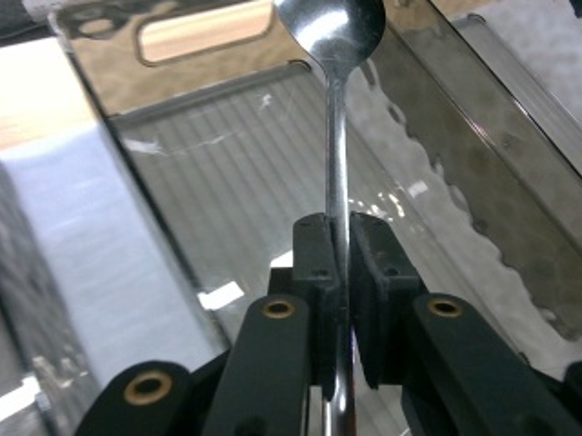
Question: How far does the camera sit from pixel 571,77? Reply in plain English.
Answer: Measured from the camera, pixel 571,77 is 0.31 meters away.

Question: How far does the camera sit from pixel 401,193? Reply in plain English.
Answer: Measured from the camera, pixel 401,193 is 0.25 meters away.

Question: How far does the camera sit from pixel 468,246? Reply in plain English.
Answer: Measured from the camera, pixel 468,246 is 0.22 meters away.

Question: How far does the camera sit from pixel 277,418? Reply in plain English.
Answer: Measured from the camera, pixel 277,418 is 0.05 meters away.

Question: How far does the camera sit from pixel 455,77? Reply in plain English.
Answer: Measured from the camera, pixel 455,77 is 0.22 meters away.

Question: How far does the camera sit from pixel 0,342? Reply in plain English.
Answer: Measured from the camera, pixel 0,342 is 0.18 meters away.

